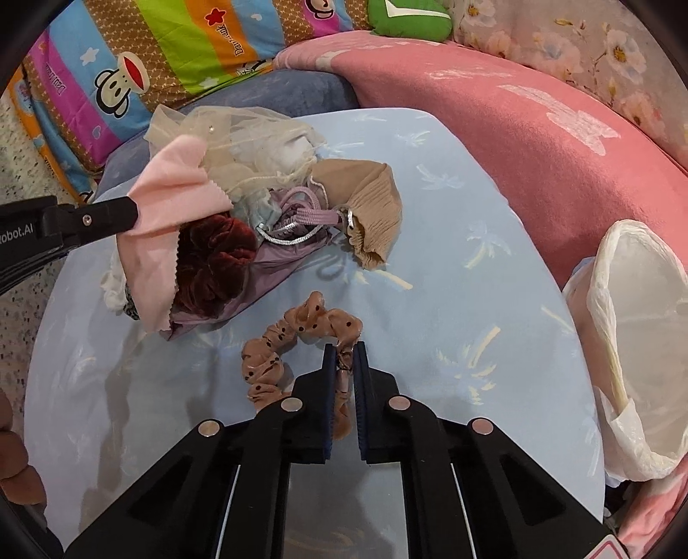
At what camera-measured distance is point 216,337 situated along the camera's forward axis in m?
0.162

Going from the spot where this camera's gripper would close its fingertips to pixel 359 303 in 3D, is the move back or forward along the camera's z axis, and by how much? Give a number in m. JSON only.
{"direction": "forward", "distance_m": 0.036}

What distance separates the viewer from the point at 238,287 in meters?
0.159

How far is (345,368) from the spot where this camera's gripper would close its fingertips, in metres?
0.005

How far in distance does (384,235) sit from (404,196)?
0.064 meters

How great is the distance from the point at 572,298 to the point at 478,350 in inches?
5.98

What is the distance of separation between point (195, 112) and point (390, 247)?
0.660 feet

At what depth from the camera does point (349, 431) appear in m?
0.125

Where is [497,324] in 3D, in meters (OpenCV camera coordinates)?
(0.095, 0.022, 0.147)

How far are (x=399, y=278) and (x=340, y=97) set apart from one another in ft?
2.063

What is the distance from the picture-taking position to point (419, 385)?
0.134 metres

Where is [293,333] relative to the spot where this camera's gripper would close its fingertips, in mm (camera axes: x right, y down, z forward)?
(-31, -11, 21)

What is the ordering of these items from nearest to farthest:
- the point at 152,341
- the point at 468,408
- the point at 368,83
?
the point at 468,408, the point at 152,341, the point at 368,83

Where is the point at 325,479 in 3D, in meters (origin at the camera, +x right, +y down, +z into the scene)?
(-0.010, 0.099, 0.113)

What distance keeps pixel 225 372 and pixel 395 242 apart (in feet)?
0.480

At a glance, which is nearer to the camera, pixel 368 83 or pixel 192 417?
pixel 192 417

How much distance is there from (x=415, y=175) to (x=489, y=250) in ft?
0.341

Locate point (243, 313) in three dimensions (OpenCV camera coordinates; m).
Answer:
(-0.069, 0.016, 0.170)

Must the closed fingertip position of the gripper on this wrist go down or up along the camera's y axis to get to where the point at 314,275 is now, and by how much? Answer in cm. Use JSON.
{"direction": "up", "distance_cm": 4.6}

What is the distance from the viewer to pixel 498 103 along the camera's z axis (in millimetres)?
263

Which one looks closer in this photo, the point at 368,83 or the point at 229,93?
the point at 368,83

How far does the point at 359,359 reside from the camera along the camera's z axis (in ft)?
0.356

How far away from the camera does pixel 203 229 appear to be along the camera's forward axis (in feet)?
0.482

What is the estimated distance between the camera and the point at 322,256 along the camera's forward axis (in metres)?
0.189

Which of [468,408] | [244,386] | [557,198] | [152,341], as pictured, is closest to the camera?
[468,408]

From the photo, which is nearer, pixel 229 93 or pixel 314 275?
pixel 314 275

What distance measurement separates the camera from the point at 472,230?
189 mm
